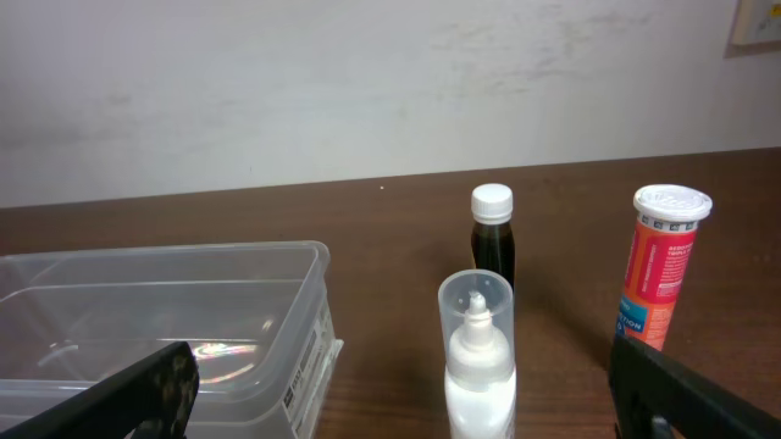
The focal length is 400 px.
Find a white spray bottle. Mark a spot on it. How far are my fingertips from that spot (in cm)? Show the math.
Where the fingertips would meet: at (386, 363), depth ≈ 9.5 cm
White spray bottle: at (478, 359), depth ≈ 15.4 cm
Ahead = object depth - fingertip depth = 15.4 - 9.5 = 5.9 cm
Right of the fingertips ≈ 3.6 cm
Down from the fingertips ≈ 2.0 cm
Total distance = √(ahead² + right² + down²) = √(5.9² + 3.6² + 2.0²) = 7.2 cm
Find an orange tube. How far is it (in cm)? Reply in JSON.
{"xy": [659, 268], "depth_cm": 22.1}
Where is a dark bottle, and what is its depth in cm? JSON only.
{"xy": [491, 238], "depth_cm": 30.0}
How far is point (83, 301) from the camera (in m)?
0.358
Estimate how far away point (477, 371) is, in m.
0.155
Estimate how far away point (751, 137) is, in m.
0.559
